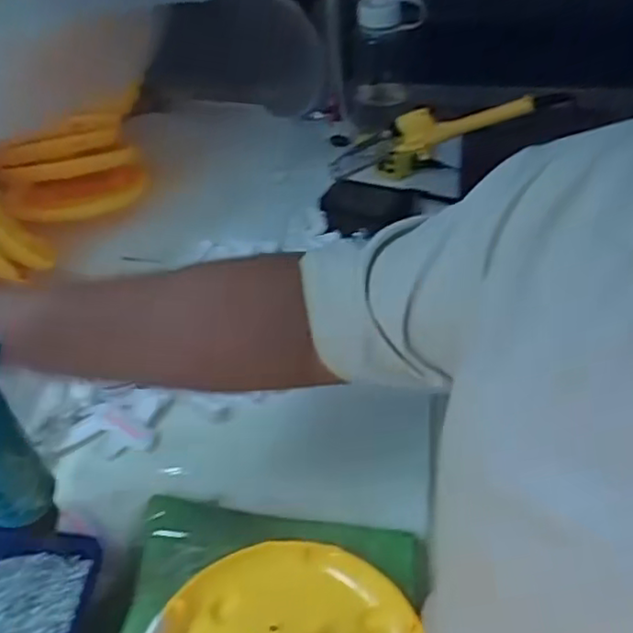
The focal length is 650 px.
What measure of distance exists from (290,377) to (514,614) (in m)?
0.205

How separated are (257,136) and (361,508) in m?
0.548

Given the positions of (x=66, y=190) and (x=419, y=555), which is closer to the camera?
(x=419, y=555)

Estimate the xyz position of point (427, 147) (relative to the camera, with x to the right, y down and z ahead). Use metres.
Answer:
(0.119, -0.183, 0.703)

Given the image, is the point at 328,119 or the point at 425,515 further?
the point at 328,119

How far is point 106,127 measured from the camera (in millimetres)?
861

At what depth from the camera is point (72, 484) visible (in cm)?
55.7

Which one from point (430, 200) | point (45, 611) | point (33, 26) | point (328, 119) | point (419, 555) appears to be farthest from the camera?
point (328, 119)

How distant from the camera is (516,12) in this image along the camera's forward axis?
4.795 ft

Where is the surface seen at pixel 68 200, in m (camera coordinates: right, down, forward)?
(-0.319, -0.149, 0.836)

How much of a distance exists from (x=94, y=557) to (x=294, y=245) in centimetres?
42.6

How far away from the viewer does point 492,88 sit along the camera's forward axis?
5.250 feet

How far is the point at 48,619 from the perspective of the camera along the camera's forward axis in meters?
0.436

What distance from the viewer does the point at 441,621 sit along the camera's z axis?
406mm

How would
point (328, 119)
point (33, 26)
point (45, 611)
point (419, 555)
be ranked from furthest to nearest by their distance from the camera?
point (328, 119)
point (33, 26)
point (419, 555)
point (45, 611)

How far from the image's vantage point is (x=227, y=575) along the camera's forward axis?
0.457 m

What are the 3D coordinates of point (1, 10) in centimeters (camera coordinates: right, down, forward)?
(-27.1, -26.3, 56.0)

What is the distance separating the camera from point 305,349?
43.9 cm

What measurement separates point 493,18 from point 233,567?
1.359 meters

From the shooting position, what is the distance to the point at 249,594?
1.498 feet

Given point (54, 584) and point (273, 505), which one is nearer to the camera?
point (54, 584)

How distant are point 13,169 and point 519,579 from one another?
717 millimetres

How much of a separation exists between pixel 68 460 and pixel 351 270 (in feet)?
1.093
